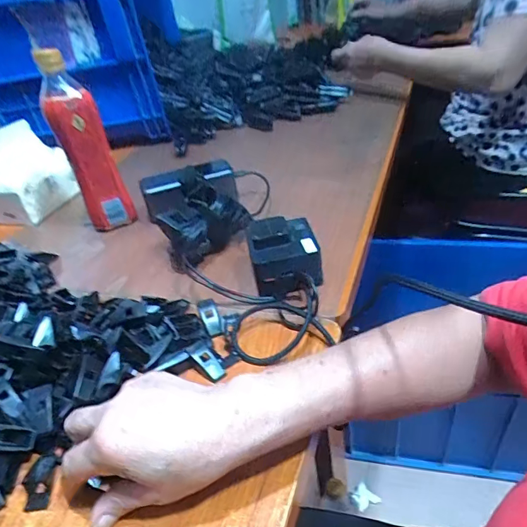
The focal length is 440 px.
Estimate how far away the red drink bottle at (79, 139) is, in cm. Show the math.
Edges: (41, 47), (122, 225)
Real size ≈ 25.2 cm
Size in the image = √((122 - 41)² + (225 - 47)²) = 196 px
Distance from the camera = focal length · real size / size in the image = 440 · 25.2 / 196 = 56.6 cm
